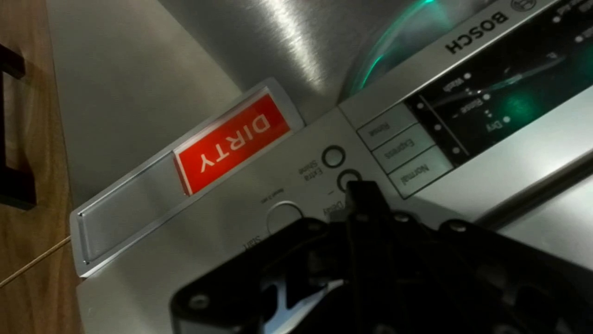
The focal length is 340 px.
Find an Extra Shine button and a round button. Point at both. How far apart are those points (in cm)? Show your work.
Extra Shine button: at (334, 157), depth ≈ 18.5 cm
Round button: at (346, 176), depth ≈ 18.0 cm
Difference across the image ≈ 1.2 cm
Depth difference = 18.5 - 18.0 = 0.5 cm
Distance = sqrt(difference across the image^2 + depth difference^2) = sqrt(1.2^2 + 0.5^2) = 1.3 cm
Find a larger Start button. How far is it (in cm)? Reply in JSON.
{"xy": [282, 215], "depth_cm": 18.5}
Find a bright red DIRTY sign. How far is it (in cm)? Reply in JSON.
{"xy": [234, 144], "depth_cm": 22.0}
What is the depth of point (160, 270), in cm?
20.1
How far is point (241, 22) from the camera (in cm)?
27.2
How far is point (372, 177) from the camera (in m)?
0.176
